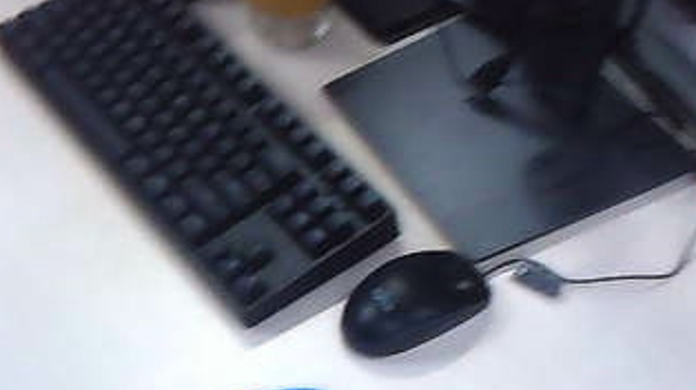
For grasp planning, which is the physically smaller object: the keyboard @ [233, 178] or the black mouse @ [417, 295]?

the black mouse

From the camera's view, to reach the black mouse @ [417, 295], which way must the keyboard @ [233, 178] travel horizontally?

right

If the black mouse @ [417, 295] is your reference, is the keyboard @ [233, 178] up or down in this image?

up

